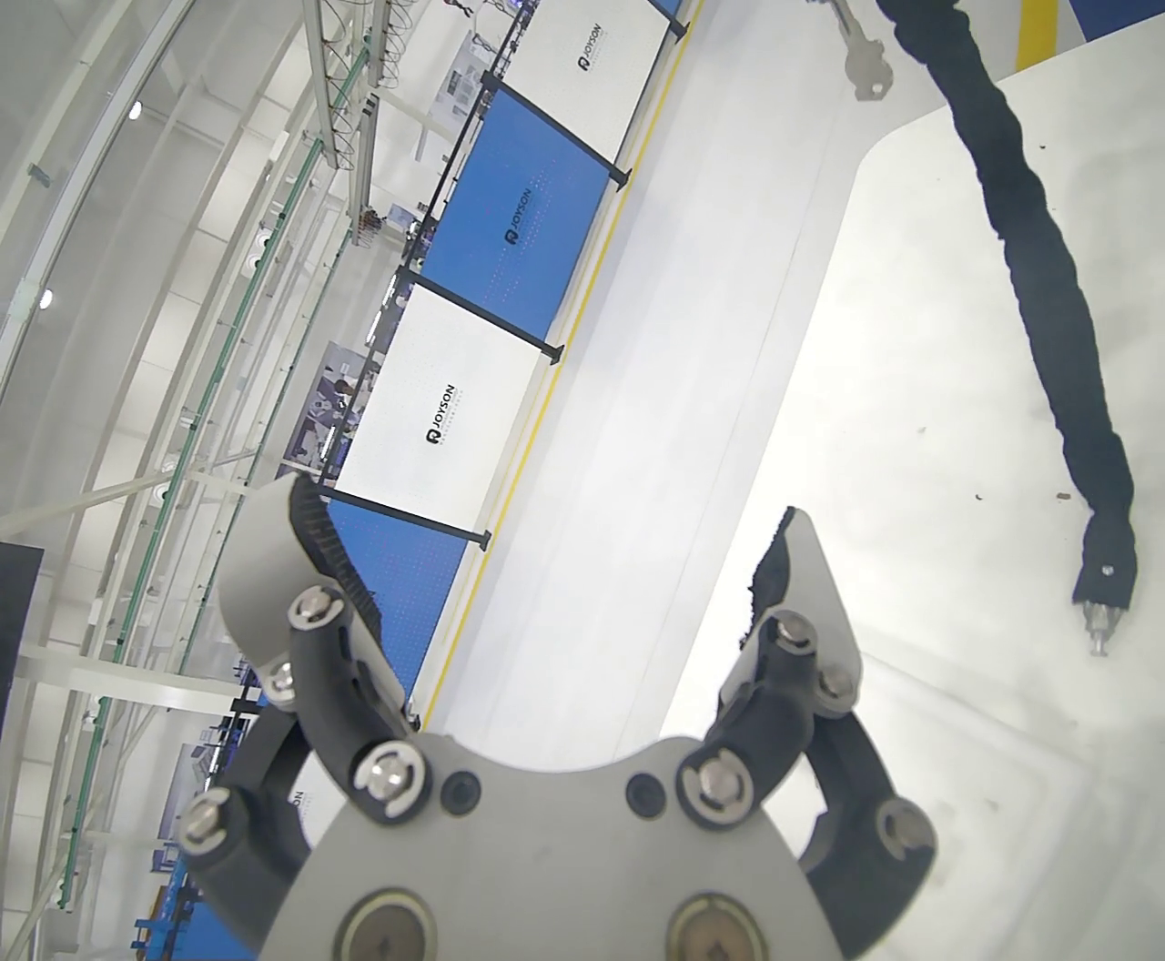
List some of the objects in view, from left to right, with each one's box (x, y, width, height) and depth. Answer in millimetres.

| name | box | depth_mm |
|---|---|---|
| blue barrier panel | [329, 501, 138, 193] | 2962 |
| white barrier panel | [337, 287, 204, 243] | 2857 |
| blue barrier panel | [421, 91, 188, 248] | 2923 |
| white barrier panel | [504, 0, 165, 162] | 3040 |

